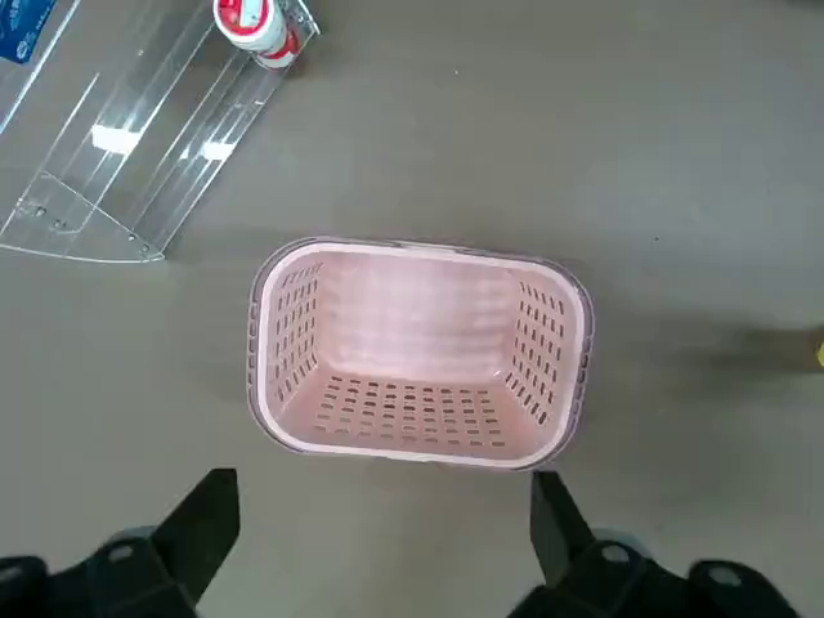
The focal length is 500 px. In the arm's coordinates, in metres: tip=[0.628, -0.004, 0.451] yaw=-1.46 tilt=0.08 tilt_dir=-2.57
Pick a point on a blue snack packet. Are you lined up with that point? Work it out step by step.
Blue snack packet: at (23, 37)
Where the gripper would land: (400, 286)
Offset right in the picture ≈ -0.258 m
Offset up in the picture ≈ 0.207 m
Picture right, in the arm's axes = (cos(yaw), sin(yaw)) = (cos(-1.46), sin(-1.46)) = (0.111, -0.994)
Picture up, in the arm's axes = (-sin(yaw), cos(yaw)) = (0.994, 0.111)
Move = offset right × picture right + offset up × picture up = -0.258 × (0.111, -0.994) + 0.207 × (0.994, 0.111) = (0.177, 0.279) m
New position = tip + move = (0.628, -0.004) + (0.177, 0.279) = (0.805, 0.275) m
Distance to move = √(0.177² + 0.279²) = 0.330 m
Lined up (within 0.02 m)? 0.330 ≥ 0.02, so no
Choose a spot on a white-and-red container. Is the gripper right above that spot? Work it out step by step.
White-and-red container: at (255, 26)
Where the gripper would land: (400, 286)
Offset right in the picture ≈ -0.121 m
Offset up in the picture ≈ 0.245 m
Picture right, in the arm's axes = (cos(yaw), sin(yaw)) = (cos(-1.46), sin(-1.46)) = (0.111, -0.994)
Picture up, in the arm's axes = (-sin(yaw), cos(yaw)) = (0.994, 0.111)
Move = offset right × picture right + offset up × picture up = -0.121 × (0.111, -0.994) + 0.245 × (0.994, 0.111) = (0.230, 0.147) m
New position = tip + move = (0.628, -0.004) + (0.230, 0.147) = (0.858, 0.143) m
Distance to move = √(0.230² + 0.147²) = 0.273 m
Lined up (within 0.02 m)? 0.273 ≥ 0.02, so no
